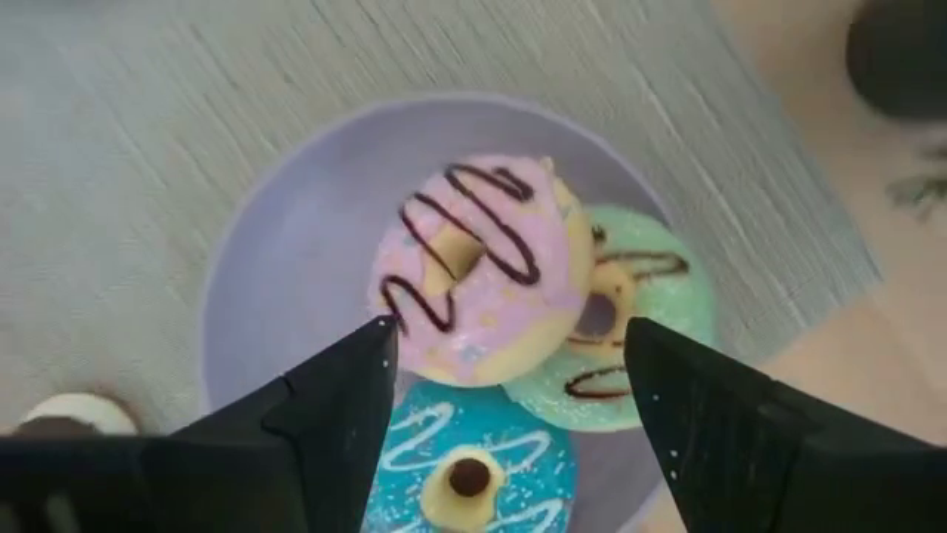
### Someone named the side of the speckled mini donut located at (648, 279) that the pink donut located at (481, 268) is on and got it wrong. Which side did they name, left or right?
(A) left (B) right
B

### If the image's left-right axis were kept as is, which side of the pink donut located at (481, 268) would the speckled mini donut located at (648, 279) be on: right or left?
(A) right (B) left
A

